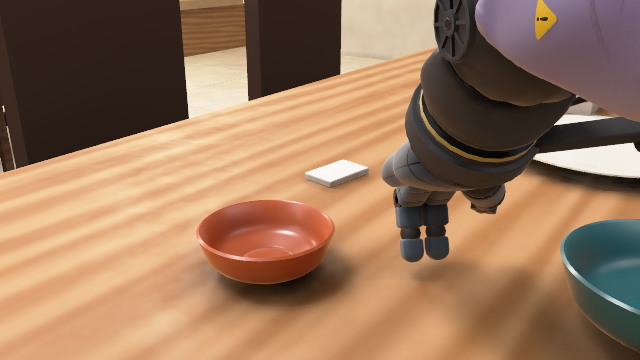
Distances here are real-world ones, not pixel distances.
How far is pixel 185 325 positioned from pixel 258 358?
59mm

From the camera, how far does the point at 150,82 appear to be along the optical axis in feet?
4.353

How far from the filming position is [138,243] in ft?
1.548

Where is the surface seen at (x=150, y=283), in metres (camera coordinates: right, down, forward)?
(-0.121, 0.074, 0.415)

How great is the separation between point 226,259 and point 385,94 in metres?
0.649

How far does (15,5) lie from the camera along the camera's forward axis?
3.420ft

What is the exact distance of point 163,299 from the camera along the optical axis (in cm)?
39.5

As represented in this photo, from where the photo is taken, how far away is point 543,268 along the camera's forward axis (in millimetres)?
436

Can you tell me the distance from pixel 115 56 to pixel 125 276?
3.038ft

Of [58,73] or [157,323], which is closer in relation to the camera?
[157,323]

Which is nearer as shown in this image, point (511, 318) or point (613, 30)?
point (613, 30)

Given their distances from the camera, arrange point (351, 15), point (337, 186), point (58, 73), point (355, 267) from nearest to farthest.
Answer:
point (355, 267), point (337, 186), point (58, 73), point (351, 15)

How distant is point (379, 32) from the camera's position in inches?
221.02

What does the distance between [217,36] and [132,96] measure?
501.9 centimetres

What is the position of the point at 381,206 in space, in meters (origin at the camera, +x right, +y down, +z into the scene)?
(0.057, 0.025, 0.543)

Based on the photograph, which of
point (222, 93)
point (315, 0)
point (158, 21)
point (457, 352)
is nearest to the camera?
point (457, 352)

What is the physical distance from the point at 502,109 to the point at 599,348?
0.190 m

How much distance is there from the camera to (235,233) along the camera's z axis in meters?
0.455

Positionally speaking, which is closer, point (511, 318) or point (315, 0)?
point (511, 318)

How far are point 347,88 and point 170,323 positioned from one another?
71.1cm

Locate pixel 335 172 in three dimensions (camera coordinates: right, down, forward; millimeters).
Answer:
(16, -8, 604)

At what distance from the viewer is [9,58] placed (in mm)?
1053

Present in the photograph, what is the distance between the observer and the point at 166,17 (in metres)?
1.326
